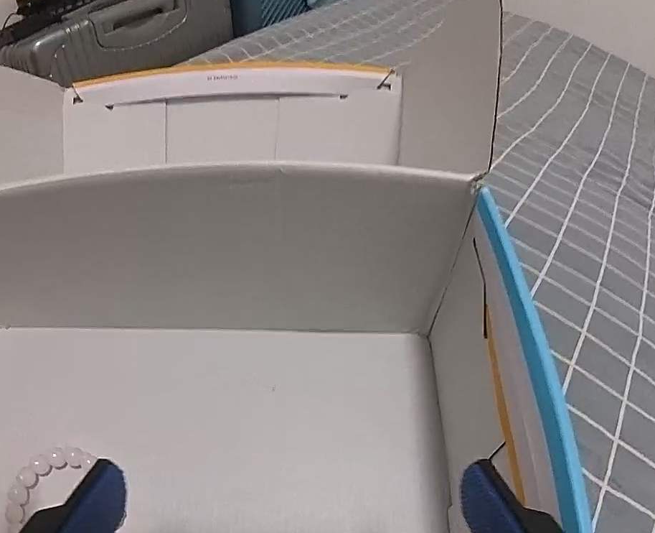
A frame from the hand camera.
point (59, 251) depth (from camera): 22 centimetres
point (206, 434) camera distance: 22 centimetres
point (455, 89) → point (59, 251) length: 25 centimetres
point (455, 89) depth (from camera): 25 centimetres
